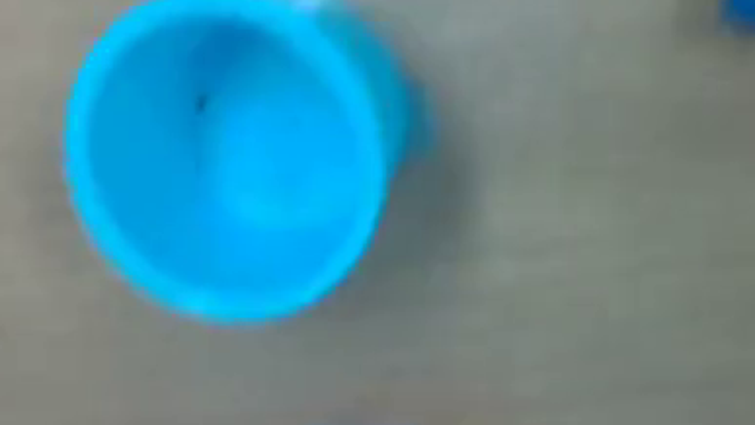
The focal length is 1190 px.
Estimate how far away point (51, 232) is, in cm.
45.7
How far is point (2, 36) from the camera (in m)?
0.435
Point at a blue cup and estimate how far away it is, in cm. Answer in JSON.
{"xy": [231, 156], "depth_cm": 42.9}
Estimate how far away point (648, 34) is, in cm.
39.8
